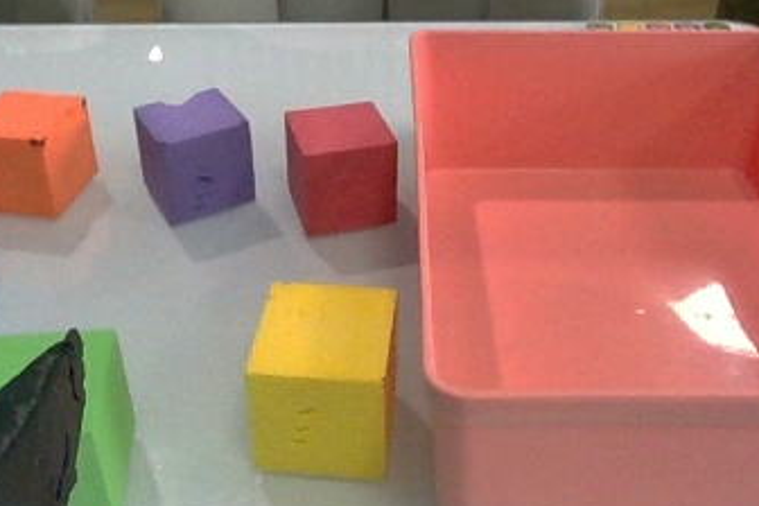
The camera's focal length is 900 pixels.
After a horizontal flip of this frame, like a selfie preview, where would the pink bin located at 665,213 appear: right or left? left
After spinning the image a full circle, would the pink bin located at 665,213 lie right or left of centre? right
